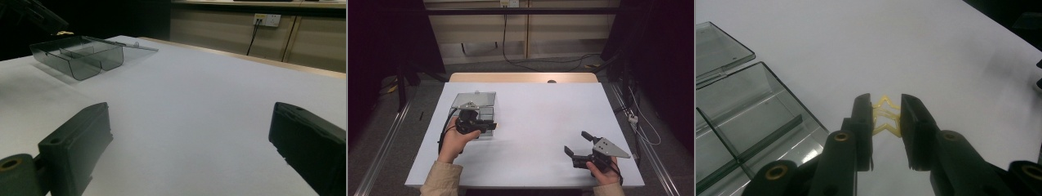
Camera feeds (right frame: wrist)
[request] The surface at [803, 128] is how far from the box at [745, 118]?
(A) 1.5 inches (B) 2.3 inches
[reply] (B) 2.3 inches
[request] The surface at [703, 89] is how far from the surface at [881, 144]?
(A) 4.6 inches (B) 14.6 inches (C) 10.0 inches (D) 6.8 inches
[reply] (D) 6.8 inches
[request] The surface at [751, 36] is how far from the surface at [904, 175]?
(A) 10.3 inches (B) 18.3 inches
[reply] (A) 10.3 inches
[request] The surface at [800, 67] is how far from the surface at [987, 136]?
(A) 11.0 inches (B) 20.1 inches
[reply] (A) 11.0 inches
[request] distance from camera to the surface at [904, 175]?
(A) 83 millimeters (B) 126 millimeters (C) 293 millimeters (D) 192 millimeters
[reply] (D) 192 millimeters
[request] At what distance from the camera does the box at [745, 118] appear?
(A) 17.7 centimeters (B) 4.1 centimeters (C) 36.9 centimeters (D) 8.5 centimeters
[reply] (A) 17.7 centimeters
